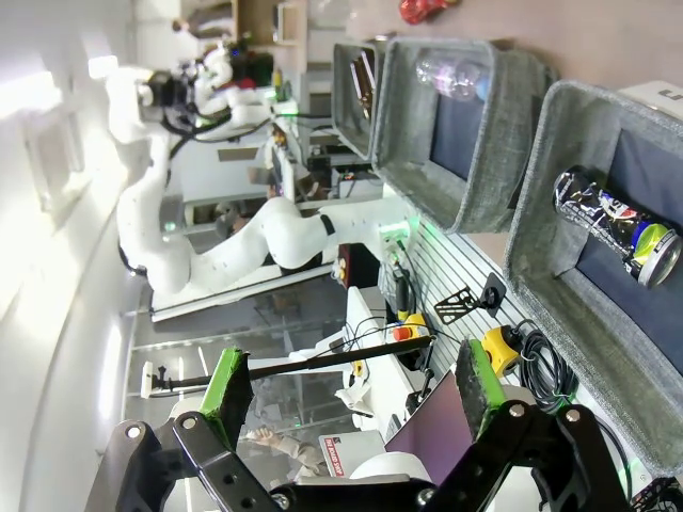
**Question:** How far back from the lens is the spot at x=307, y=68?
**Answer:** It's about 248.3 cm away.

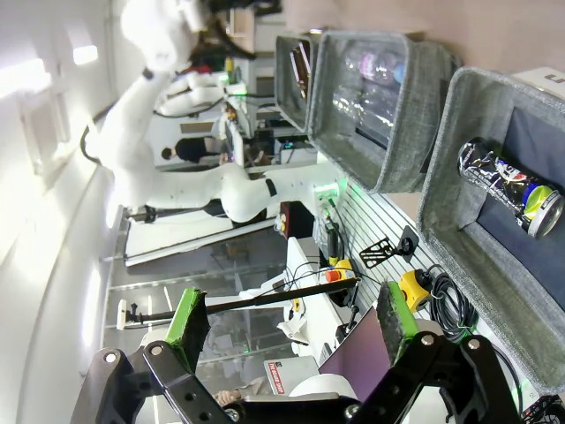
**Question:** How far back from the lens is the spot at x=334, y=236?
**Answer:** It's about 110.7 cm away.

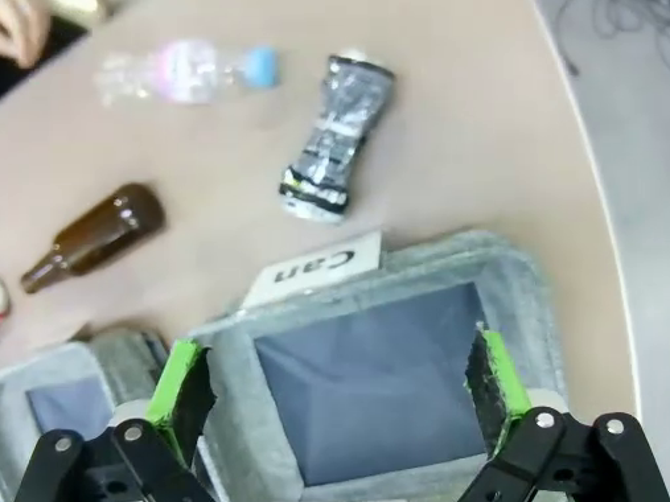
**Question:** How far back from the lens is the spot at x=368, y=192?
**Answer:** It's about 40.0 cm away.

